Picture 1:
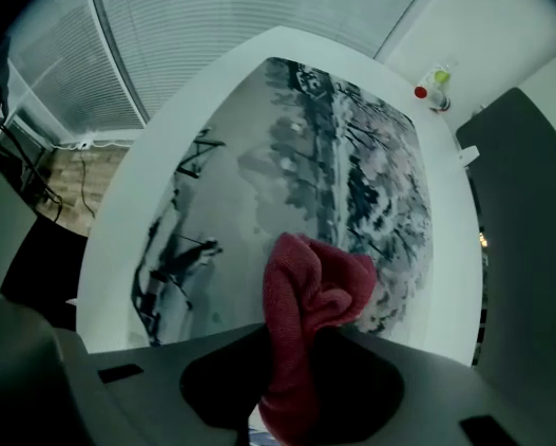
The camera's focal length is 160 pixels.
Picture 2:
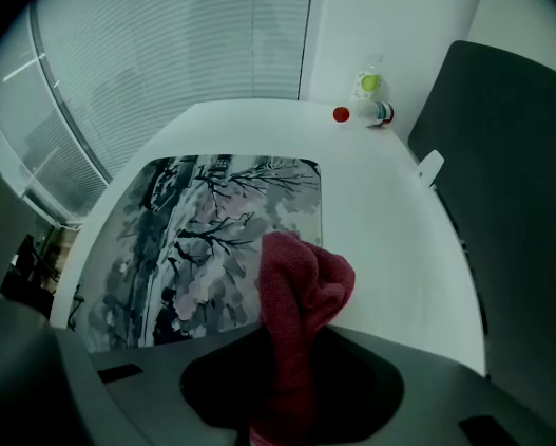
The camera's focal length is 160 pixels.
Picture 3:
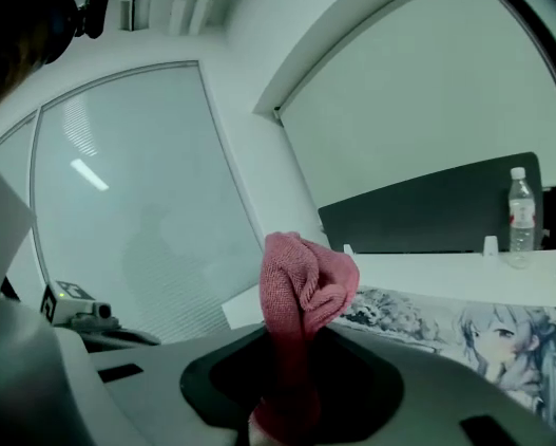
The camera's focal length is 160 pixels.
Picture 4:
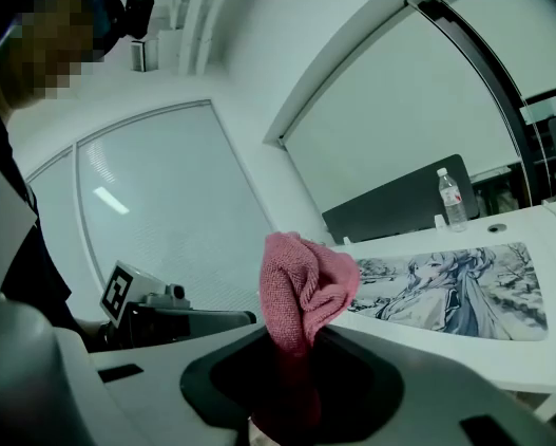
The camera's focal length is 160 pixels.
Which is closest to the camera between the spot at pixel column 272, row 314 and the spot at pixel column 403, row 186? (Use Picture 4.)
the spot at pixel column 272, row 314
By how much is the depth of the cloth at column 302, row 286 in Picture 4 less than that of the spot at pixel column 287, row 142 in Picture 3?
99 cm
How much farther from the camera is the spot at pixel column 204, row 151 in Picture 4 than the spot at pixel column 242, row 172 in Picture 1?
102 cm
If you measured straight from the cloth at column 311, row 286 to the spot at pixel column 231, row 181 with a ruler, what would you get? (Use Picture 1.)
approximately 11 cm
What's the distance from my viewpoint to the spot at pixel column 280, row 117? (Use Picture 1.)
approximately 17 cm
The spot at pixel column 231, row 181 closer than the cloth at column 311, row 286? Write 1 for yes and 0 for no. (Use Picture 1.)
0
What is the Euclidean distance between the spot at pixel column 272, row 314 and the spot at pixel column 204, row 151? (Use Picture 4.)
approximately 137 cm
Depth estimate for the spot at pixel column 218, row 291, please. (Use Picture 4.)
approximately 94 cm
